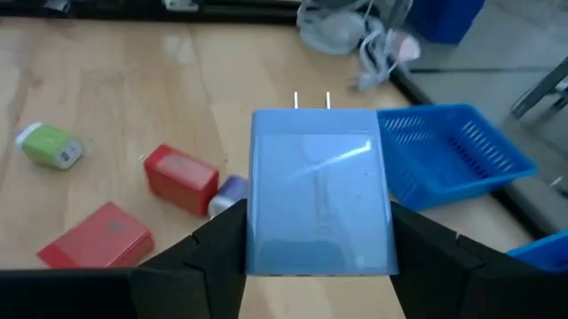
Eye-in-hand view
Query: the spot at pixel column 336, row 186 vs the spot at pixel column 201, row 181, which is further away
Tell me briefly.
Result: The spot at pixel column 201, row 181 is deeper.
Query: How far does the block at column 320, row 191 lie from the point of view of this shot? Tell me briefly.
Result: Estimated at 3.5 inches.
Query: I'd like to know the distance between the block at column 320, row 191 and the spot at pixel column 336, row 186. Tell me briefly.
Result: Best guess: 0.2 inches.
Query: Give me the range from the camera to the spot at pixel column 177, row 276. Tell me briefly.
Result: Roughly 1.9 inches from the viewpoint.
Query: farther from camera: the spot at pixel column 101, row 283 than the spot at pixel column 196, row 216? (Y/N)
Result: N
